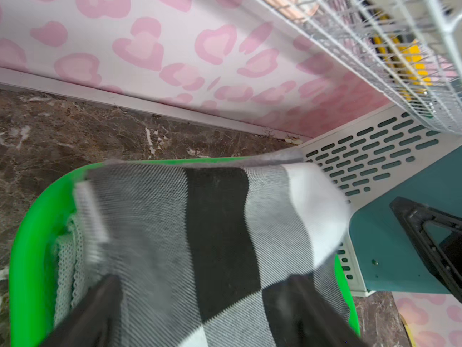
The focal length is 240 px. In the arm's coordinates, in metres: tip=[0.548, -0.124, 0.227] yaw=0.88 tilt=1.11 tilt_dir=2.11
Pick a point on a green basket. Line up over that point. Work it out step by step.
Green basket: pixel (33, 257)
Where the gripper would land: (91, 296)
Gap right in the image ≈ -0.060 m
Gap up in the image ≈ 0.018 m
Image right, in the arm's axes = (cos(yaw), sin(yaw)) = (cos(0.88), sin(0.88)) = (0.637, 0.771)
Image up, in the arm's axes = (-sin(yaw), cos(yaw)) = (-0.771, 0.637)
Move = gap right × image right + gap up × image up = -0.060 × (0.637, 0.771) + 0.018 × (-0.771, 0.637) = (-0.052, -0.035) m
New position = tip + move = (0.548, -0.124) + (-0.052, -0.035) = (0.496, -0.159) m
Length of the move = √((-0.052)² + (-0.035)²) = 0.063 m
Lined up before moving (within 0.02 m)? 0.063 ≥ 0.02, so no
